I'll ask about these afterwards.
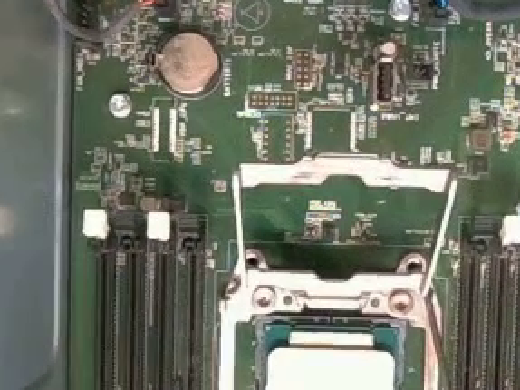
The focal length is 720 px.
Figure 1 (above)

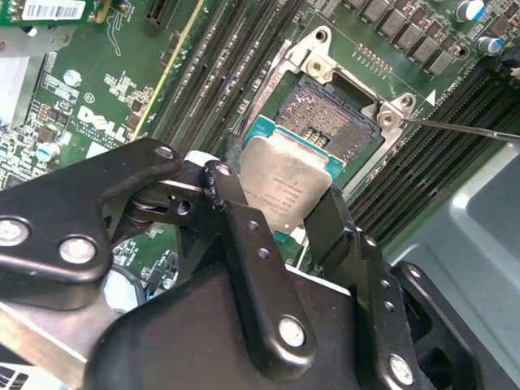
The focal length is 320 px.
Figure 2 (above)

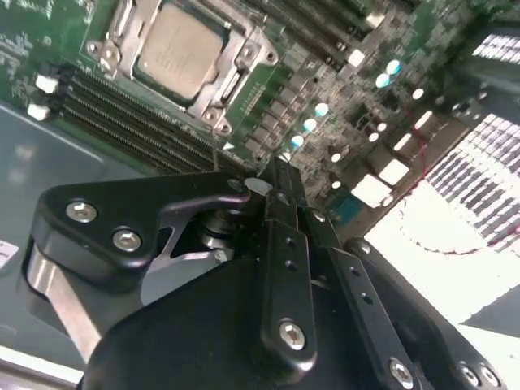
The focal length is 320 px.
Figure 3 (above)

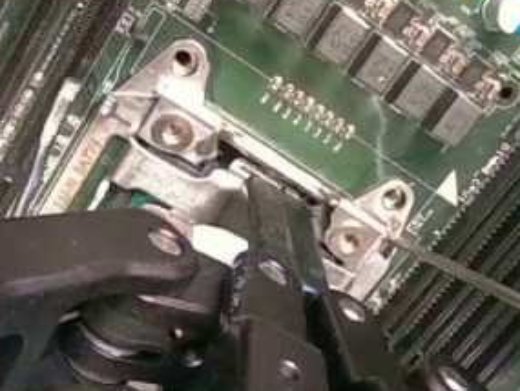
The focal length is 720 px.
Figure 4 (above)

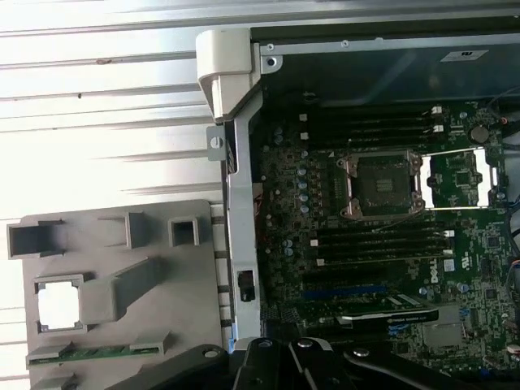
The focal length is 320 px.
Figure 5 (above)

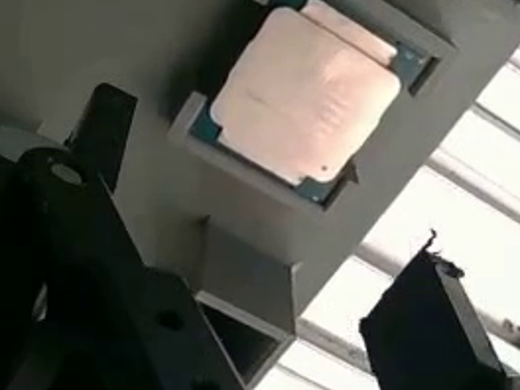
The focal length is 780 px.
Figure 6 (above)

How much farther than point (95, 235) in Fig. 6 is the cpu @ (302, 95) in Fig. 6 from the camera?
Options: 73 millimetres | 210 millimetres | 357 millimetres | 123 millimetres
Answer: 123 millimetres
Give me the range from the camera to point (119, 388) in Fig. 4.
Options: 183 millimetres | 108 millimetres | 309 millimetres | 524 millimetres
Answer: 108 millimetres
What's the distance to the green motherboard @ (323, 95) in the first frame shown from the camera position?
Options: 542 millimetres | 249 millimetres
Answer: 249 millimetres
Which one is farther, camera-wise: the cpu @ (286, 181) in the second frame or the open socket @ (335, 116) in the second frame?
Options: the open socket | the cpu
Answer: the open socket
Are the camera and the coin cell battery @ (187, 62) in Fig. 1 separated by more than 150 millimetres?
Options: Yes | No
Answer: Yes
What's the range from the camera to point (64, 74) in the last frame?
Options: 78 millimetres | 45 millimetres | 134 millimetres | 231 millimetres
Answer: 231 millimetres
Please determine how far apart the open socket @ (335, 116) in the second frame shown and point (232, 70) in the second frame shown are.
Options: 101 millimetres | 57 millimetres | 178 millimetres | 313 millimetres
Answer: 57 millimetres
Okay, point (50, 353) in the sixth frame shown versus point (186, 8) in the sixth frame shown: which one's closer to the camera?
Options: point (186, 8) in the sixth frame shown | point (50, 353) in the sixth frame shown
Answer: point (50, 353) in the sixth frame shown
